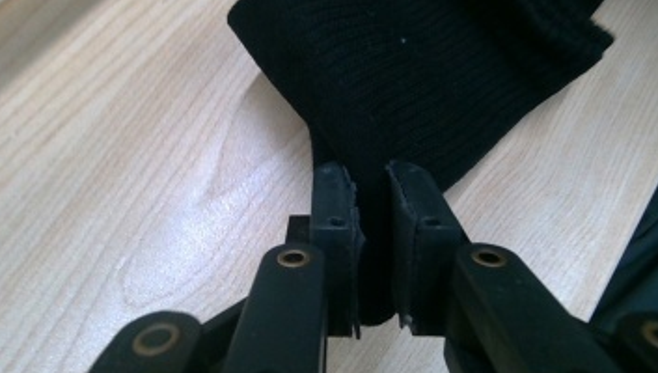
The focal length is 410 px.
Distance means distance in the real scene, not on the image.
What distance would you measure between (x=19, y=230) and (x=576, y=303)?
0.612ft

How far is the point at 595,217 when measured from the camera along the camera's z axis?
14.8cm

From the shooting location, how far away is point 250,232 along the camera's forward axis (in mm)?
135

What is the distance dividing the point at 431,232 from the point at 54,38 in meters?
0.15

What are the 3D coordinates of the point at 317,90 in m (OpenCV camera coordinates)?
(-0.003, -0.023, 0.095)

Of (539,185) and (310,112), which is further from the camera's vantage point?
(539,185)

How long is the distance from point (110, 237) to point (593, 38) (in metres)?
0.17

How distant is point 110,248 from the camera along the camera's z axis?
130 millimetres

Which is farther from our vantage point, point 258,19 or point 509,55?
point 509,55

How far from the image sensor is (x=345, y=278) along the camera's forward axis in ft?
0.25

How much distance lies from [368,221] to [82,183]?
0.325ft

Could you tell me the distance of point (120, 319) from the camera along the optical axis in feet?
0.41

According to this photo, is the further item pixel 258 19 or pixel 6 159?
pixel 6 159

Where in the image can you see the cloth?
(435, 51)

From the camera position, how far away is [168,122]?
5.49 inches

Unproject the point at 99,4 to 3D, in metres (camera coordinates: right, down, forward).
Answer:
(-0.085, -0.067, 0.145)

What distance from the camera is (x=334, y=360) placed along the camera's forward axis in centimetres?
13.0

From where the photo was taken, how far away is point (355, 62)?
0.10 m
